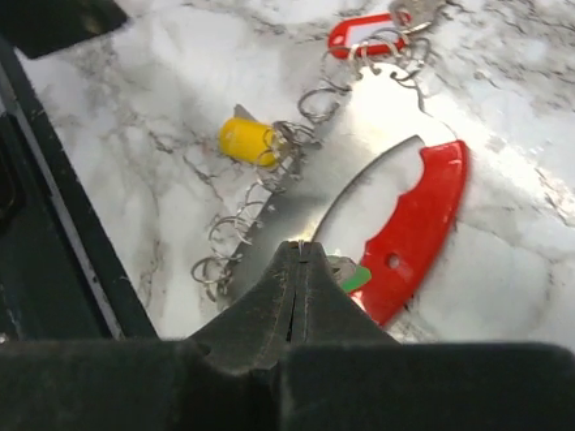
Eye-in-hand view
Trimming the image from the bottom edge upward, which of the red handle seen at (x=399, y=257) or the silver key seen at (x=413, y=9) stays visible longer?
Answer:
The silver key
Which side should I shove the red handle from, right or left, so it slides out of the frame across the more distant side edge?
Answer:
Right
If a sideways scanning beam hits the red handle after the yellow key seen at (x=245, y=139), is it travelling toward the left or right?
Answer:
Right
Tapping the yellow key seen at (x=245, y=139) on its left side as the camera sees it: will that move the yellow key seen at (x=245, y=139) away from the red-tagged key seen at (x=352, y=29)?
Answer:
No
